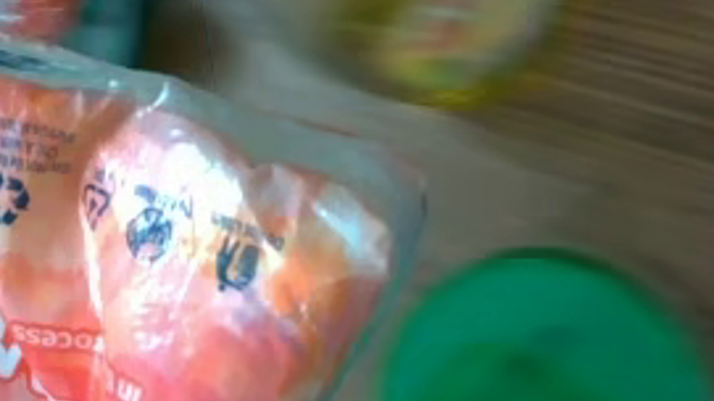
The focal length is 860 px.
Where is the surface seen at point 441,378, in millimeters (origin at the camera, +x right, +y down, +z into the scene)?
(17, 37, 184)

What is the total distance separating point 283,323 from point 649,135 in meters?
0.191

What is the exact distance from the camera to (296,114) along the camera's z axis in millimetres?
288

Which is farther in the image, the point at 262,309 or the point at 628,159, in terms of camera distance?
the point at 628,159

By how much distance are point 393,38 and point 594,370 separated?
13.5 centimetres

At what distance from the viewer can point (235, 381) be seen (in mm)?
87

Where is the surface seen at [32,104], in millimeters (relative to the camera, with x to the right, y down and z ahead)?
(-40, -12, 100)

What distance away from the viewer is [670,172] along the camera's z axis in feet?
0.835

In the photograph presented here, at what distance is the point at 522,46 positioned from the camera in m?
0.265

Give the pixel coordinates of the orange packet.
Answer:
(140, 333)

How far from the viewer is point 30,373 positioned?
0.341ft

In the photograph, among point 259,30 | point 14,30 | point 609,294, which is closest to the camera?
point 609,294

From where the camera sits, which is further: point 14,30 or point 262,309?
point 14,30

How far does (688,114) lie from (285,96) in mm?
118

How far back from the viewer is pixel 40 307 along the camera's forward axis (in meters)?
0.100

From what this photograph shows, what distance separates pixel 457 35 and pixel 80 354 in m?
0.194

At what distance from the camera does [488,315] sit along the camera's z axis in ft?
0.596

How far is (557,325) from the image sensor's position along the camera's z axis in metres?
0.178
